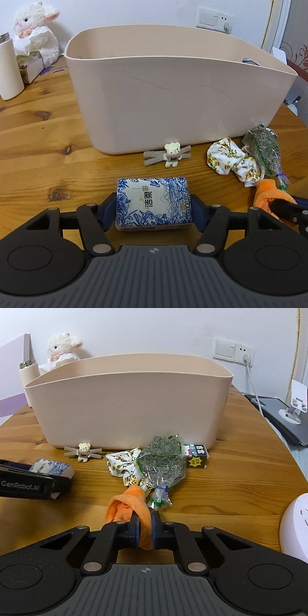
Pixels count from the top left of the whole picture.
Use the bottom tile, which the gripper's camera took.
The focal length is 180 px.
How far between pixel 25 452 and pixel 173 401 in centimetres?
27.2

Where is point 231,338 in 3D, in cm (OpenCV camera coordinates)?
(30.3, -48.1, 50.9)

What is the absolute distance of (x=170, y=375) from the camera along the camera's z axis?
0.166 meters

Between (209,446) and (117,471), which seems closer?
(117,471)

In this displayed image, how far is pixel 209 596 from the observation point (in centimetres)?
3.9

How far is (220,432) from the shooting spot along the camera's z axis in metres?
0.303

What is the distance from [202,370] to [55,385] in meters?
0.270

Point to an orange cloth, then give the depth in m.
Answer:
[130,500], 0.131 m

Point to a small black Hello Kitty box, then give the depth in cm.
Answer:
[195, 456], 21.6 cm

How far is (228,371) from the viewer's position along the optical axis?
0.201 m

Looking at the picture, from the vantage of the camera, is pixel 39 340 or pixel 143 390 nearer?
pixel 143 390

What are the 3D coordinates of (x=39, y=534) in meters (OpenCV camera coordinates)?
(-0.125, 0.077, 0.150)

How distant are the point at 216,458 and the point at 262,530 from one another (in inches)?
4.84

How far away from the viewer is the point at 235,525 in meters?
0.165

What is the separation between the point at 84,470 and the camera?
22.7 centimetres

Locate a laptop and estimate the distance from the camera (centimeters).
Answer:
(286, 422), 46.2 centimeters

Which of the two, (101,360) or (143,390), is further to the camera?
(101,360)

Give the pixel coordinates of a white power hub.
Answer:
(303, 533)

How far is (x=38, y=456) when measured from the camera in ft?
0.826

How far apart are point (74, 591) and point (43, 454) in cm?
27.6

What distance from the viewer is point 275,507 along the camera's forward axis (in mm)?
178
